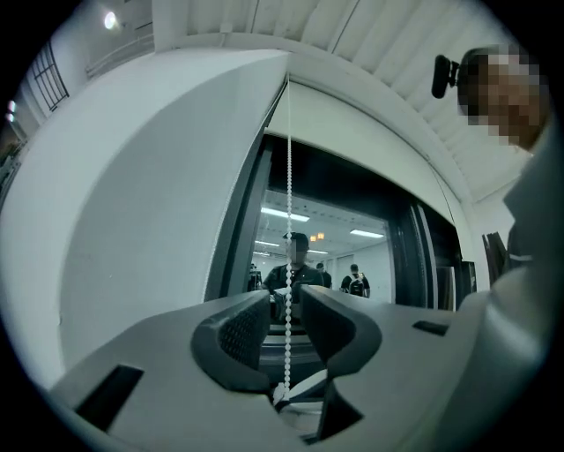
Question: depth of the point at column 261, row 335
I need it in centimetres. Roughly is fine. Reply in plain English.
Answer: The z-distance from the camera to the point at column 261, row 335 is 8 centimeters.

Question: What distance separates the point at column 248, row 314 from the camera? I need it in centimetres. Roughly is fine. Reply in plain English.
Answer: Looking through the camera, the point at column 248, row 314 is about 7 centimeters away.

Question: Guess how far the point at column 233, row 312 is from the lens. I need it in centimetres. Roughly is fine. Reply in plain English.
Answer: From the look of it, the point at column 233, row 312 is 6 centimeters from the camera.

